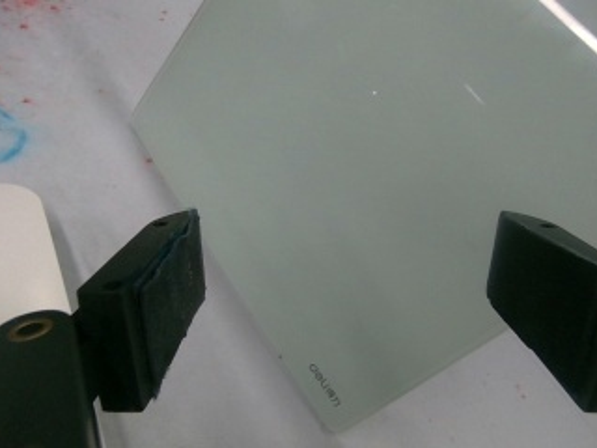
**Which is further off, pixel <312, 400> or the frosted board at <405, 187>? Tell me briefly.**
Pixel <312, 400>, it's more distant.

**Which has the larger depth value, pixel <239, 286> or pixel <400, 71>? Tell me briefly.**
pixel <239, 286>

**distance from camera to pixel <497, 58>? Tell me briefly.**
I'd estimate 143 mm.

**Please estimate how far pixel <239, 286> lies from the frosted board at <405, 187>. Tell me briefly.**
About 102 mm.

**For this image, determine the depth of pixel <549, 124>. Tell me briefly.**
The depth is 136 mm.

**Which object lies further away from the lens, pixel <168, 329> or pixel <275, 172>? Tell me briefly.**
Looks like pixel <275, 172>.

